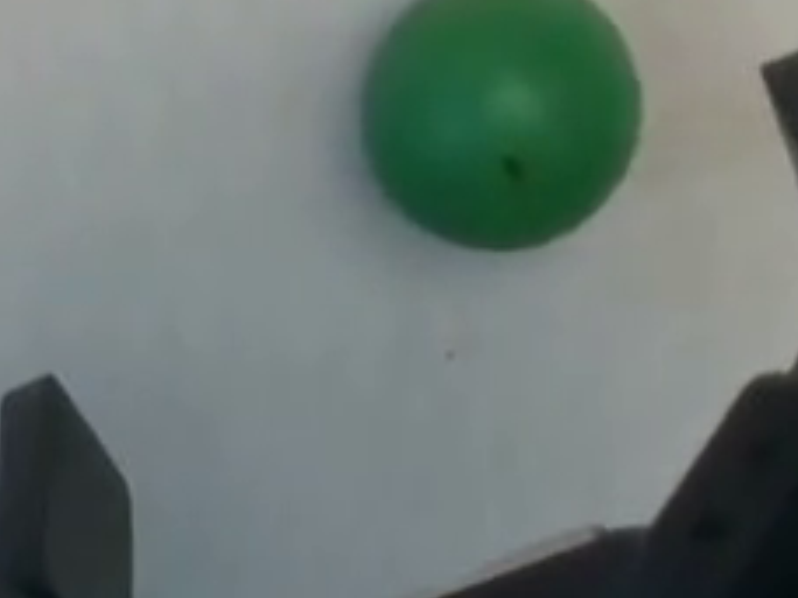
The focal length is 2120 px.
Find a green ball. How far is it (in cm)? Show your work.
Pixel: (502, 89)
Edges: (362, 108), (638, 108)
Size in the image = 638 - 362 = 276 px
Physical size: about 4.3 cm
Distance = focal length * physical size / size in the image = 2120 * 4.3 / 276 = 33.0 cm
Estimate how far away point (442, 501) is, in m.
0.409
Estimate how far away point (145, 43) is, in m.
0.359
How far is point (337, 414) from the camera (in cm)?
39.9
